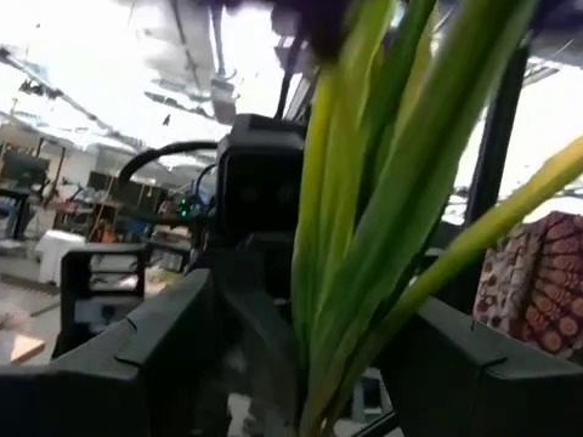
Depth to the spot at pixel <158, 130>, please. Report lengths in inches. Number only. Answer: 198.7
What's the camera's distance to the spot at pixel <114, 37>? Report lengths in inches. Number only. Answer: 167.6
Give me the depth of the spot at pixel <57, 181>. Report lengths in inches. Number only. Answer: 187.3
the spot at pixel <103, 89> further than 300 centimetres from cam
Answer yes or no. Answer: Yes.
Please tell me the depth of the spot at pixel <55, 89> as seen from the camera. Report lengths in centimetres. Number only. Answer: 452.6
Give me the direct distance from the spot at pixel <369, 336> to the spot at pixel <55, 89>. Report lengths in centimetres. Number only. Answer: 553.2
